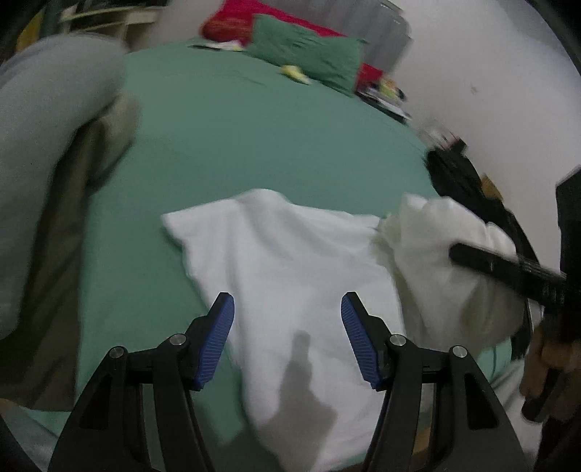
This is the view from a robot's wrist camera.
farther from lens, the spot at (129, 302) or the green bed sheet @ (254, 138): green bed sheet @ (254, 138)
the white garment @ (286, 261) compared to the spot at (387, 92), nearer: white garment @ (286, 261)
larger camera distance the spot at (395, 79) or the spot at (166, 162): spot at (395, 79)
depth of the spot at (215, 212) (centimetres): 18.0
